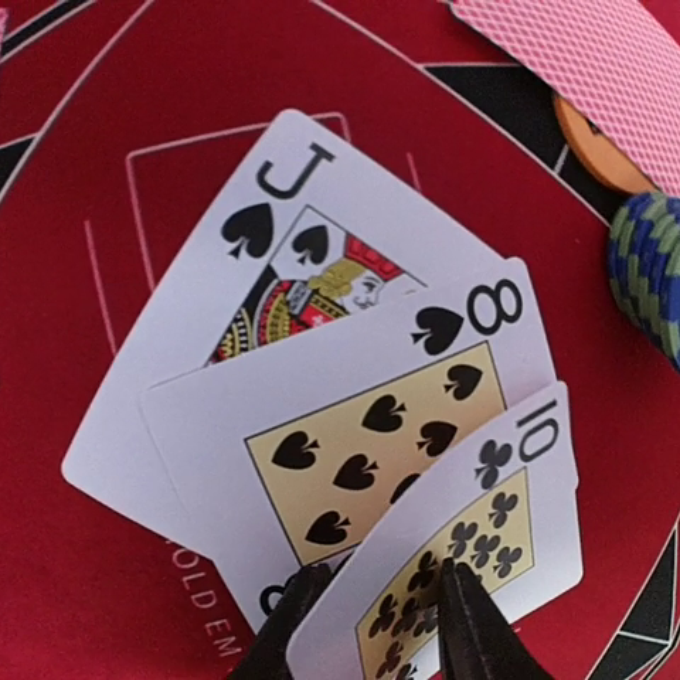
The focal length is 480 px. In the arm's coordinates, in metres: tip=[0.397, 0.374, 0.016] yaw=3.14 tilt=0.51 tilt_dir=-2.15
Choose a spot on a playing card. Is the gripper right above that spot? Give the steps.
Playing card: at (291, 442)
Spot straight below the gripper: (383, 584)
Offset right in the image ≈ -0.017 m
Offset up in the image ≈ 0.032 m
Image right, in the arm's axes = (cos(yaw), sin(yaw)) = (cos(3.14), sin(3.14)) = (-1.000, 0.002)
Image up, in the arm's axes = (-sin(yaw), cos(yaw)) = (-0.002, -1.000)
Move = offset right × image right + offset up × image up = -0.017 × (-1.000, 0.002) + 0.032 × (-0.002, -1.000) = (0.017, -0.032) m
Goal = tip + move = (0.397, 0.374) + (0.017, -0.032) = (0.414, 0.342) m
Length of the move = √(0.017² + (-0.032)²) = 0.036 m
Lined up (within 0.02 m)? 0.036 ≥ 0.02, so no
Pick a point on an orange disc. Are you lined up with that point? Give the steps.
Orange disc: at (605, 162)
Spot straight below the gripper: (383, 584)
Offset right in the image ≈ 0.066 m
Offset up in the image ≈ 0.097 m
Image right, in the arm's axes = (cos(yaw), sin(yaw)) = (cos(3.14), sin(3.14)) = (-1.000, 0.002)
Image up, in the arm's axes = (-sin(yaw), cos(yaw)) = (-0.002, -1.000)
Move = offset right × image right + offset up × image up = 0.066 × (-1.000, 0.002) + 0.097 × (-0.002, -1.000) = (-0.066, -0.097) m
Goal = tip + move = (0.397, 0.374) + (-0.066, -0.097) = (0.331, 0.277) m
Length of the move = √((-0.066)² + (-0.097)²) = 0.117 m
Lined up (within 0.02 m)? 0.117 ≥ 0.02, so no
